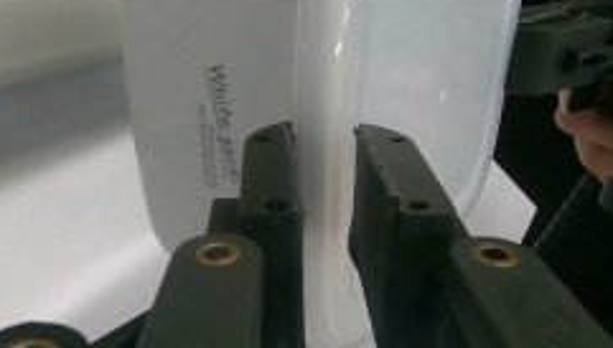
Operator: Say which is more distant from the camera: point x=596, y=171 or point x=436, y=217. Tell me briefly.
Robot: Probably point x=596, y=171.
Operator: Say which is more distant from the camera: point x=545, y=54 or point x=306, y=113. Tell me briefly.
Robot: Probably point x=545, y=54.
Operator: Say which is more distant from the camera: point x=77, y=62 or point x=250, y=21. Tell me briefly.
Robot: Probably point x=77, y=62.
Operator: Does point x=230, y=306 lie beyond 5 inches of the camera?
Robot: No
